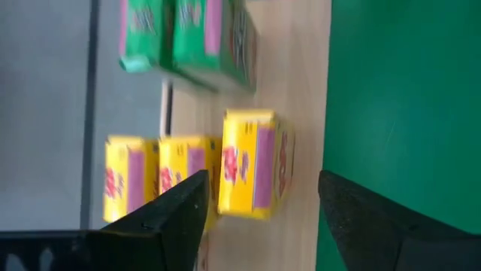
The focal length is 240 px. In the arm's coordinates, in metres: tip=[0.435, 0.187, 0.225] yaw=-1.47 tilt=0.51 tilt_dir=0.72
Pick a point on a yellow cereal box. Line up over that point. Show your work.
Yellow cereal box: at (259, 138)
Where the gripper would land: (300, 163)
Gap right in the picture ≈ -0.016 m
Gap up in the picture ≈ 0.022 m
Picture right, in the arm's axes = (cos(yaw), sin(yaw)) = (cos(-1.47), sin(-1.47)) = (0.101, -0.995)
Picture up, in the arm's axes = (-sin(yaw), cos(yaw)) = (0.995, 0.101)
Move = gap right · picture right + gap up · picture up = -0.016 · (0.101, -0.995) + 0.022 · (0.995, 0.101) = (0.020, 0.018) m
New position = tip + move = (0.435, 0.187) + (0.020, 0.018) = (0.455, 0.205) m
Length of the move = √(0.020² + 0.018²) = 0.027 m
Already lined up (within 0.02 m)? 0.027 ≥ 0.02, so no
